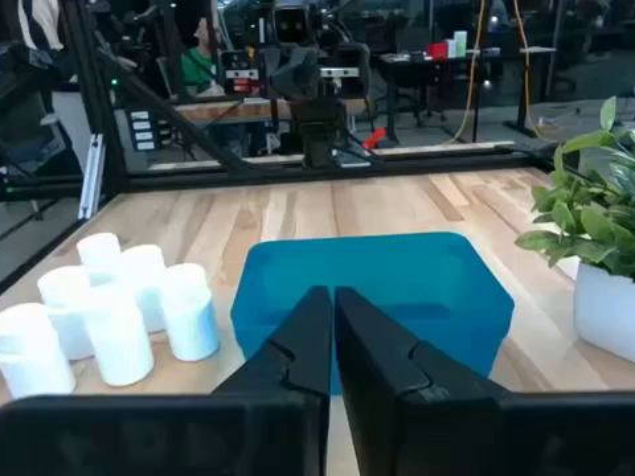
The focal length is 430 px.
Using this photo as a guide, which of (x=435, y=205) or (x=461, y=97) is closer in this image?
(x=435, y=205)

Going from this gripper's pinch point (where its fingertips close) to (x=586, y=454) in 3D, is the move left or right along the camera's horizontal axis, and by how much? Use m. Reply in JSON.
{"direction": "right", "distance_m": 0.017}

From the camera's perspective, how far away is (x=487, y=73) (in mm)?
4368

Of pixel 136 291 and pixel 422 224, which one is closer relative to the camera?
pixel 136 291

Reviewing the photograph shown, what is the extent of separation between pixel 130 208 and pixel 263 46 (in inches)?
13.53

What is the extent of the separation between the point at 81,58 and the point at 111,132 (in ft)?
0.400

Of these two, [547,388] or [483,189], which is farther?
[483,189]

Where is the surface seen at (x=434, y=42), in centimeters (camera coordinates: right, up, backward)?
(108.8, 182.1, -405.2)

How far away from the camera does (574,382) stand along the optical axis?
12.25 inches

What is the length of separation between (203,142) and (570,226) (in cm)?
60.1

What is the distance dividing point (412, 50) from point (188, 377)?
14.072ft

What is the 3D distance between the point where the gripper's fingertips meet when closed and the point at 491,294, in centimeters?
25.5

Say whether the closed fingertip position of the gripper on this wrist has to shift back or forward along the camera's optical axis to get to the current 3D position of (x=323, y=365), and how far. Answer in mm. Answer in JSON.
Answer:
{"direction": "back", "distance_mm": 42}

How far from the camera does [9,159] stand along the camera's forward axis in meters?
0.762

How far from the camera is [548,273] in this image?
0.447 m

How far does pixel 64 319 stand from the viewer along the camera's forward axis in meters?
0.336

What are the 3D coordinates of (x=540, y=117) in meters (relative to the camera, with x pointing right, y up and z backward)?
(2.320, 1.263, -4.574)

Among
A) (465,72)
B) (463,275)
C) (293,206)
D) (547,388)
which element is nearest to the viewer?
(547,388)

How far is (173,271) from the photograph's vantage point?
0.334 metres

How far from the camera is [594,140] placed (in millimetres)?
314

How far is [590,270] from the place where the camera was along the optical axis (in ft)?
1.030

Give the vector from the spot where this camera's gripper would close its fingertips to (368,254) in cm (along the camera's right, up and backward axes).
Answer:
(4.0, 0.3, -28.5)

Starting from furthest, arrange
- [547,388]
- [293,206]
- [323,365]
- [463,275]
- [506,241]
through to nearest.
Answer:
1. [293,206]
2. [506,241]
3. [463,275]
4. [547,388]
5. [323,365]

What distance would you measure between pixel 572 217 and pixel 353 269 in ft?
0.584

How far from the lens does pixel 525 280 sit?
0.436 metres

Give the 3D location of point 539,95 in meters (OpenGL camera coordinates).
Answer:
(2.271, 1.462, -4.501)

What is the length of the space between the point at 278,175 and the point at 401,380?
0.712 meters
